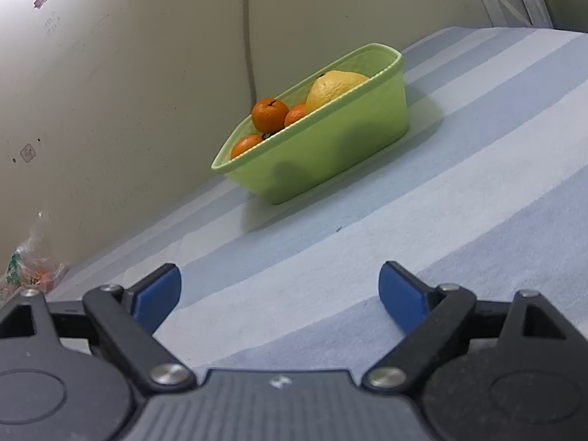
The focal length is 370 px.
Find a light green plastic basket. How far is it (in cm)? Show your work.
Location: (336, 152)
Edge pixels: (231, 178), (403, 78)
Size in pixels = √((403 − 231)² + (178 − 78)²) = 199 px
Actual size ≈ 14.9 cm
Depth = focal length × actual size / size in pixels = 370 × 14.9 / 199 = 27.7 cm
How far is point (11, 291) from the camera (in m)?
0.548
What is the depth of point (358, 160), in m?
0.274
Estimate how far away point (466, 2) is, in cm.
45.7
